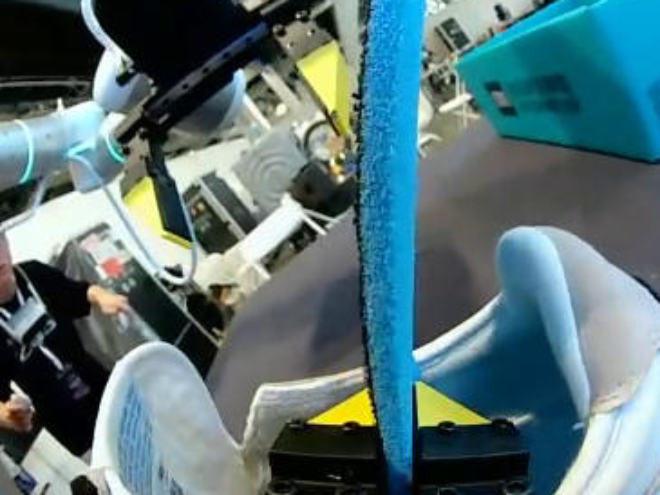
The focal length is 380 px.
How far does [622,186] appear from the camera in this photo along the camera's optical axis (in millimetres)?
237

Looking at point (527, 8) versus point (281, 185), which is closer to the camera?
point (281, 185)

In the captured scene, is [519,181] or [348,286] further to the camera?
[348,286]

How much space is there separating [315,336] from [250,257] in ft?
5.78

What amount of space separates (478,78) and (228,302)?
3.90 metres

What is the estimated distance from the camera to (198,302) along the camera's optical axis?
351.0 cm

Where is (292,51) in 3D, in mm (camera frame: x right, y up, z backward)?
(-22, 95, -169)

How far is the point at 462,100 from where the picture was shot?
349.3 cm

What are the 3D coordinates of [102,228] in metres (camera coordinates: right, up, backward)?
(-1.922, 0.150, -2.774)

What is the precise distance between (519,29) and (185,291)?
3.51 meters

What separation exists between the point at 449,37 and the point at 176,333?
655.9 centimetres

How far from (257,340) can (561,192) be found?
1.598 feet

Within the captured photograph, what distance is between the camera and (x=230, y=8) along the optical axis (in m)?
0.18

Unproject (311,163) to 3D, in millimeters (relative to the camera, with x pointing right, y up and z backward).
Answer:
(-140, 601, -2704)

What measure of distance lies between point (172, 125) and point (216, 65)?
4.7 cm

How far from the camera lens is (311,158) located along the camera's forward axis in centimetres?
313.6

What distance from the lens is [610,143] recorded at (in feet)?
0.89

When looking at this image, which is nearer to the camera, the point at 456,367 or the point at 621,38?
the point at 456,367

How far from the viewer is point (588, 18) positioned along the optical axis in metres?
0.19

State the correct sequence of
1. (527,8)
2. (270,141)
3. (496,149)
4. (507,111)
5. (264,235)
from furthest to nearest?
1. (527,8)
2. (270,141)
3. (264,235)
4. (496,149)
5. (507,111)

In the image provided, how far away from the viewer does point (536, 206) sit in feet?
1.05

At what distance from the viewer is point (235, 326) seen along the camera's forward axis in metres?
0.79

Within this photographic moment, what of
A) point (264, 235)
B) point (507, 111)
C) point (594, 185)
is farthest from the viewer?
point (264, 235)
